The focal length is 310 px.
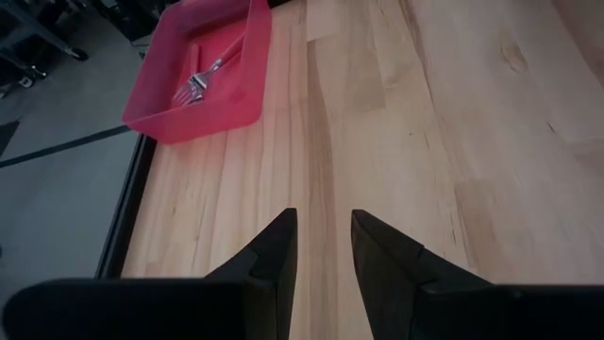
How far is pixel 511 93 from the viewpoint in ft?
0.956

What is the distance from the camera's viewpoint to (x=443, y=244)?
0.835 ft

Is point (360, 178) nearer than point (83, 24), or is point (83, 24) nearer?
point (360, 178)

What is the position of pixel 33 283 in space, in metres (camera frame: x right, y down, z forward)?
(-1.517, 0.621, 1.696)

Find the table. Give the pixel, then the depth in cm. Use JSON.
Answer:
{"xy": [426, 142], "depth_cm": 30.2}

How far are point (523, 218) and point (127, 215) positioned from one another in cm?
43.8

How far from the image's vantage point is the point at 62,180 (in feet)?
6.742

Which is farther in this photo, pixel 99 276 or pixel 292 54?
pixel 292 54

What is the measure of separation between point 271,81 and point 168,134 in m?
0.161

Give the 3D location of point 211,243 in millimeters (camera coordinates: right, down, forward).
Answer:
(-104, 79, 343)

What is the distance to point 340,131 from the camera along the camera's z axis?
347 mm

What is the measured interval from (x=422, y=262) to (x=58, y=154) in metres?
2.853

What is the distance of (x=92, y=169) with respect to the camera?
6.528 feet

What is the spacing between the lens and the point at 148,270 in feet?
1.178

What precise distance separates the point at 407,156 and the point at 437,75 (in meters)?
0.104

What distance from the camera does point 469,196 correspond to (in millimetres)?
264

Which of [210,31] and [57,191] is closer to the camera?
[210,31]

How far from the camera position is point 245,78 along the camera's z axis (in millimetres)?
374
